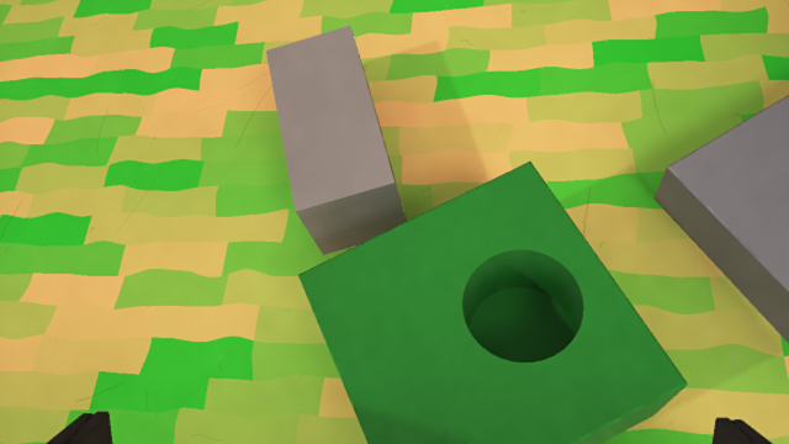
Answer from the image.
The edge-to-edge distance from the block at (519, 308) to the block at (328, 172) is 15 millimeters.
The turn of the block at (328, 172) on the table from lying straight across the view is 77 degrees.
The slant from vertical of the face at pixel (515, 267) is 0 degrees.
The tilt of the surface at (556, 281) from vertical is 0 degrees.
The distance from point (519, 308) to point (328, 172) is 62 millimeters.
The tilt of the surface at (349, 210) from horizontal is 90 degrees.
